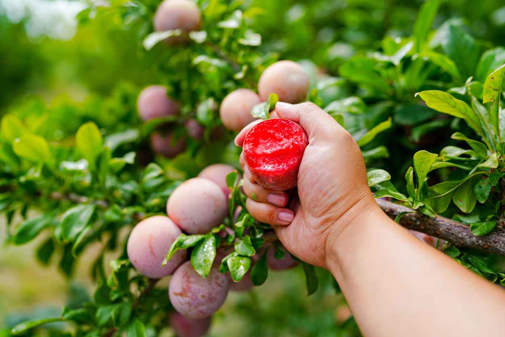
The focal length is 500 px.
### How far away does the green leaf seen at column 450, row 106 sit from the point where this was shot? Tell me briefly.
Roughly 37.3 cm.

